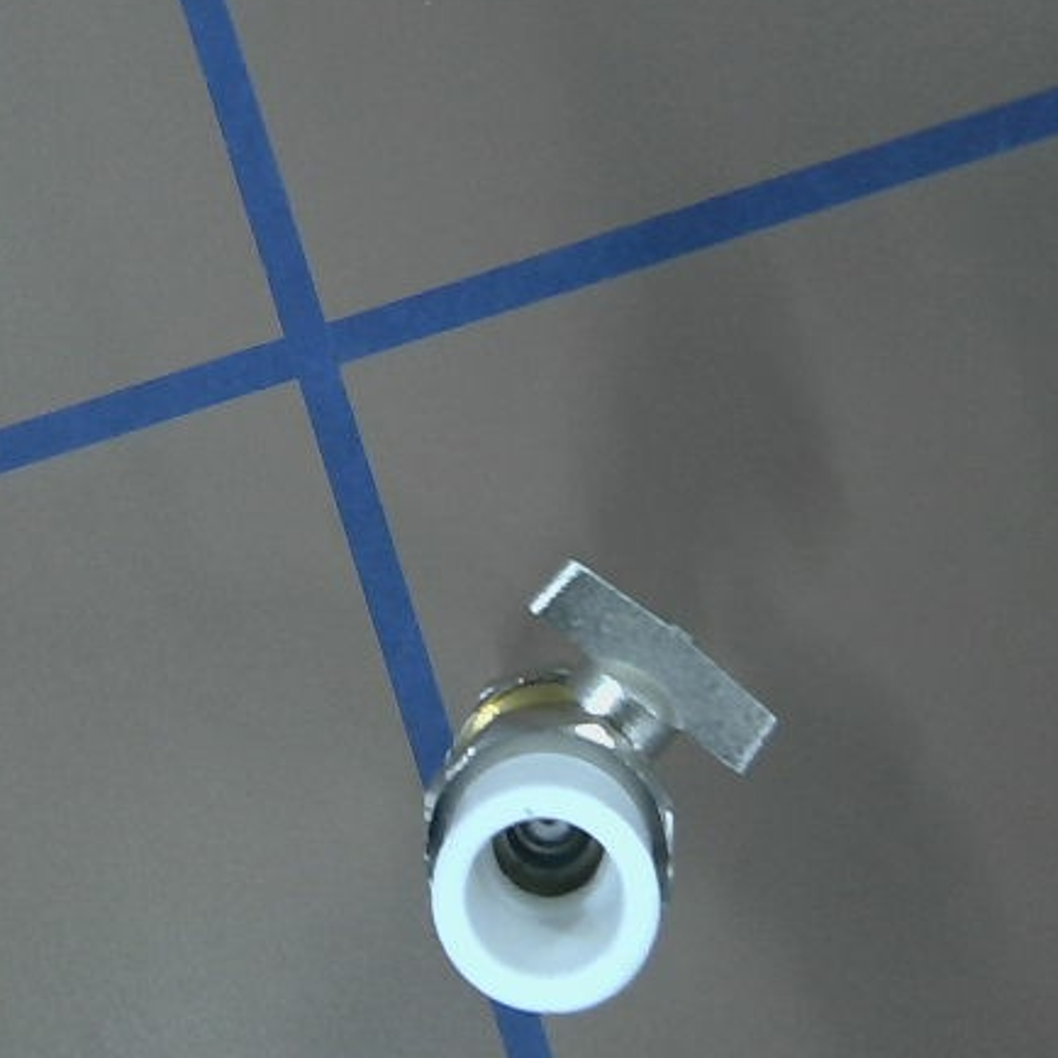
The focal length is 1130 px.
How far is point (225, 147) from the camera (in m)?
0.26
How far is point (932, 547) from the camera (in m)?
0.25
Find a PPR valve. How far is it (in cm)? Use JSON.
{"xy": [547, 803], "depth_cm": 17.1}
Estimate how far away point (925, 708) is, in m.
0.25
